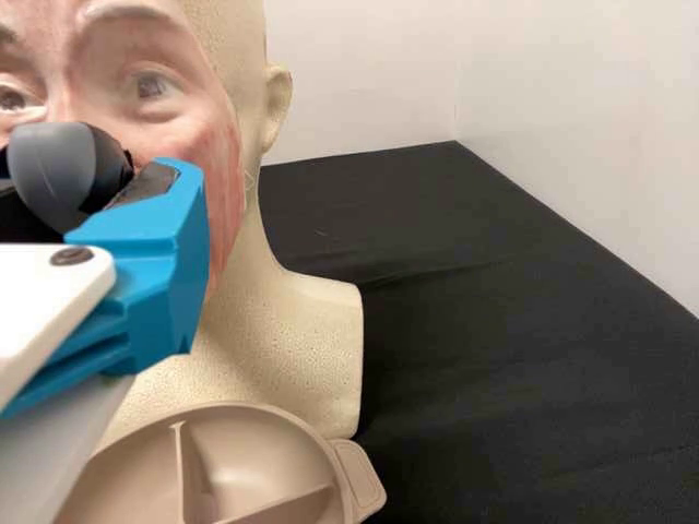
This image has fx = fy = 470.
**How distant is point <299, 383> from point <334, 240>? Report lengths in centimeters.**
28.9 centimetres

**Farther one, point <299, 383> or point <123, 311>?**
Point <299, 383>

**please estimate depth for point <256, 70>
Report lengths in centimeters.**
26.3 centimetres

